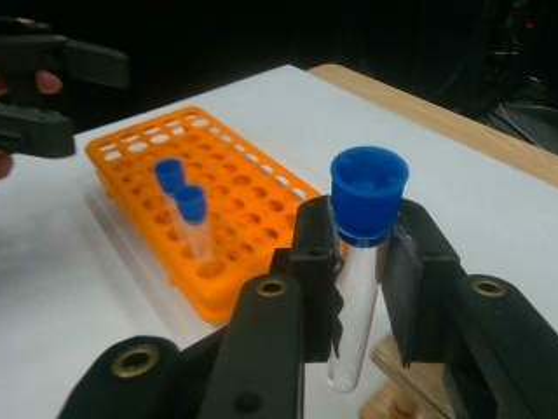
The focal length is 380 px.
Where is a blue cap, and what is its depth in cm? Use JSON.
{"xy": [368, 168], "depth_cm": 7.2}
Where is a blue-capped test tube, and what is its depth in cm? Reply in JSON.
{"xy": [190, 194], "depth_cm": 20.0}
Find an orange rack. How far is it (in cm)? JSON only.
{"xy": [255, 192], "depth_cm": 31.6}
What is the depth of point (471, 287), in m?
0.07
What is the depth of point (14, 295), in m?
0.29
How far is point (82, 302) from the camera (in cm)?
28.7
